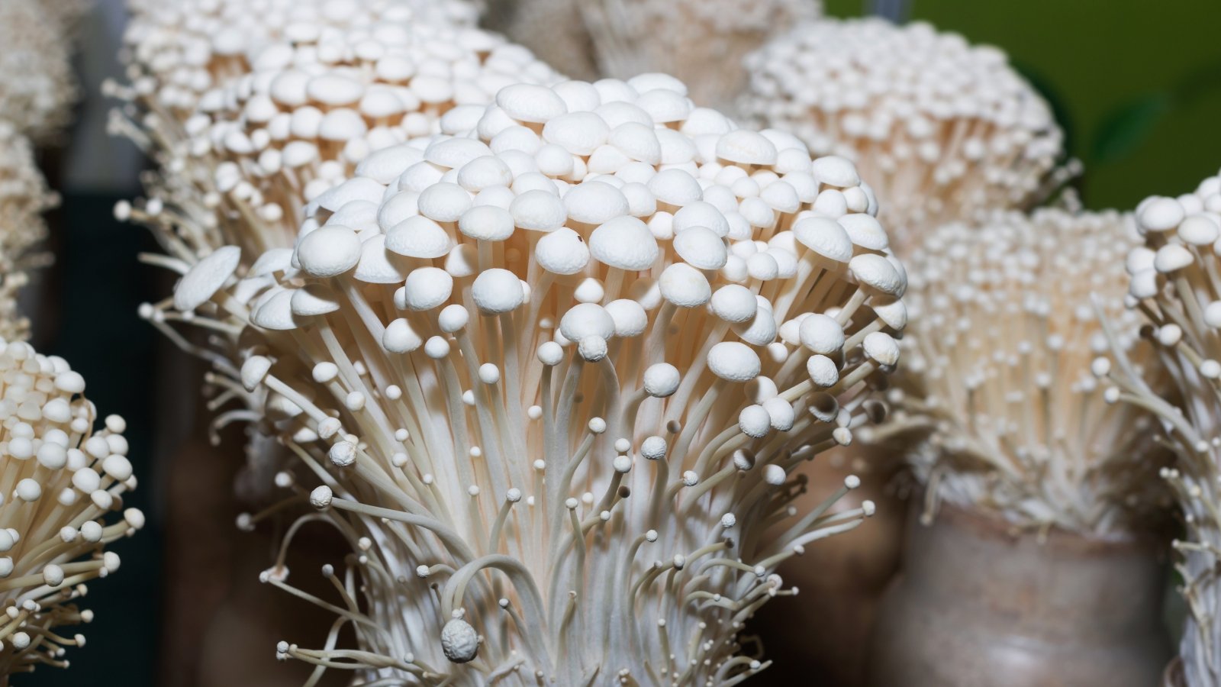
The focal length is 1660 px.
Let's figure out how wide the mushroom stem bundle seen at column 561, row 386 is. Use inches.
5.3 inches
What's the distance from my viewpoint to the mushroom stem bundle seen at column 561, row 386? Use inches.
12.4 inches
